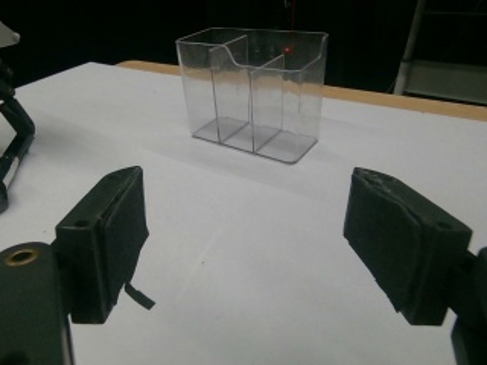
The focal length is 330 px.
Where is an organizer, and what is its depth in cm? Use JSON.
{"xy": [253, 70], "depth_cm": 27.0}
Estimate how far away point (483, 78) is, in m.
1.355
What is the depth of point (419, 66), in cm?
146.9
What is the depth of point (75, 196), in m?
0.293
